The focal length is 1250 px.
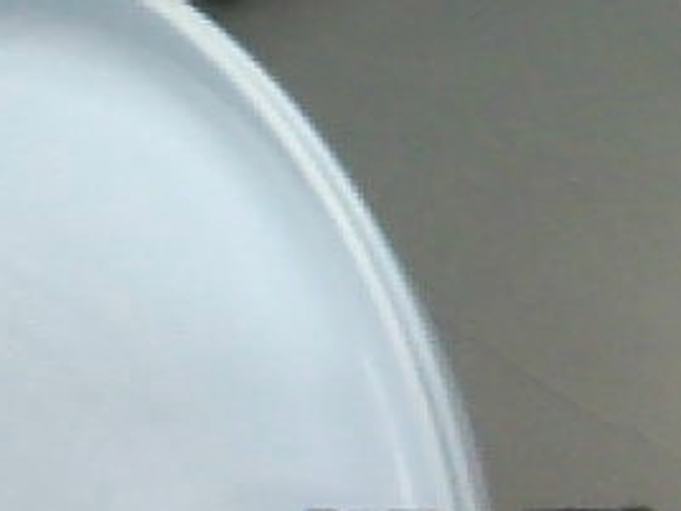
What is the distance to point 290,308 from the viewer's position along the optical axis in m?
0.16

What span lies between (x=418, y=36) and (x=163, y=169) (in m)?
1.68

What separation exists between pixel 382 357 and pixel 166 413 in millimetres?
41

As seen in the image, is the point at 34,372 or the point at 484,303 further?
the point at 484,303

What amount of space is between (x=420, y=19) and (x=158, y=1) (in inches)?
67.54

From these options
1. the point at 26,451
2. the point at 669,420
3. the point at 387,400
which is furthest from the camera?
the point at 669,420

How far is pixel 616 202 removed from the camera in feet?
5.16

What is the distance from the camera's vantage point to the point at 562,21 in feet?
5.92

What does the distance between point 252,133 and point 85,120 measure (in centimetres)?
3.4

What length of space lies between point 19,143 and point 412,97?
1.57 metres

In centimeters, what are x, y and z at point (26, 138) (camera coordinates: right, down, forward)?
(-4.4, -1.6, 18.3)

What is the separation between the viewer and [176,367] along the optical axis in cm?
16.8

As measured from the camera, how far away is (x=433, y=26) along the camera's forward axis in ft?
5.99

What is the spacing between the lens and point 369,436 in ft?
0.47

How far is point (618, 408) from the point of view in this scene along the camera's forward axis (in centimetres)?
135.1

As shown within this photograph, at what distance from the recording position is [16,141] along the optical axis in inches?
7.25

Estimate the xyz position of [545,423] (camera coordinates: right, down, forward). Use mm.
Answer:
(225, 185, 1368)

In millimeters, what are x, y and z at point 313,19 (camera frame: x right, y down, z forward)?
(-38, -349, 1868)

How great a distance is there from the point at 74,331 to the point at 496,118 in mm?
1580

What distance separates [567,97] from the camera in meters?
1.74

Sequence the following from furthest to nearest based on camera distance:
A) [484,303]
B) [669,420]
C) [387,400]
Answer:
[484,303]
[669,420]
[387,400]

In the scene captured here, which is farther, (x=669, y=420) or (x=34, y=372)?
(x=669, y=420)
